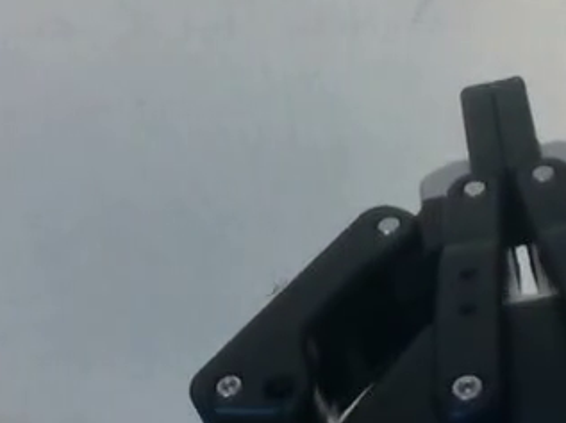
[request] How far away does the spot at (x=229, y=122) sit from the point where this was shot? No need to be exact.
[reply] 53 cm
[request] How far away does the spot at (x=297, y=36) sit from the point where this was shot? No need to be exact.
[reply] 50 cm
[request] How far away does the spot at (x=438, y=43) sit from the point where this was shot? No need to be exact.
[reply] 49 cm
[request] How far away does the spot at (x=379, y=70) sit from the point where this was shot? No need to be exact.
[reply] 50 cm
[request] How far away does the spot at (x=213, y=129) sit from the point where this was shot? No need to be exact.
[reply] 54 cm
